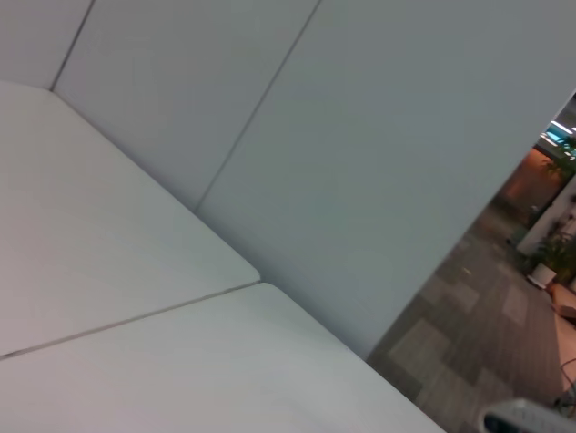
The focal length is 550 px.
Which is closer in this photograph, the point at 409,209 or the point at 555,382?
the point at 409,209

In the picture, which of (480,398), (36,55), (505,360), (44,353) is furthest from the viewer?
(505,360)

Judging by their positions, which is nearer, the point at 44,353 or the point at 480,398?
the point at 44,353

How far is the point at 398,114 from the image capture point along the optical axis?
77.9cm

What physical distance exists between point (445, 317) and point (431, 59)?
9.617ft

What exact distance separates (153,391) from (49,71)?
0.726 m

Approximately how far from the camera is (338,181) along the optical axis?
32.54 inches

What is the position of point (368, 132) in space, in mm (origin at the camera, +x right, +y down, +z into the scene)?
(116, -121, 799)

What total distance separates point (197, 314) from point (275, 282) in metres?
0.234

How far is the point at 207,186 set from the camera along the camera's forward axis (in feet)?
3.041

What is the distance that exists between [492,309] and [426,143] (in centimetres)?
377.9

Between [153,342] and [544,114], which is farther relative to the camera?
[544,114]

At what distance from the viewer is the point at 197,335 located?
0.639 metres

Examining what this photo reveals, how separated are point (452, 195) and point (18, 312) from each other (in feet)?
1.790

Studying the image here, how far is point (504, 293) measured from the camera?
15.765 feet

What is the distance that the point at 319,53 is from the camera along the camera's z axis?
0.819 meters

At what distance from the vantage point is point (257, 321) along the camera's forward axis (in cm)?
74.6

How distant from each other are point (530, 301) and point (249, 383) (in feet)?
16.689

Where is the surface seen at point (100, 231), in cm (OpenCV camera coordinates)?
(-24.3, 2.0, 71.9)

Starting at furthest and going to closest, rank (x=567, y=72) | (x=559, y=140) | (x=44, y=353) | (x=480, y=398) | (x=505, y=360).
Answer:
(x=559, y=140) > (x=505, y=360) > (x=480, y=398) > (x=567, y=72) > (x=44, y=353)

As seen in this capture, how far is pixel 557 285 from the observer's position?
19.694 feet

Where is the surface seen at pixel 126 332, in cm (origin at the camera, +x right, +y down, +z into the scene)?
(-16.6, 12.0, 57.4)

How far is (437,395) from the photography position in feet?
8.152
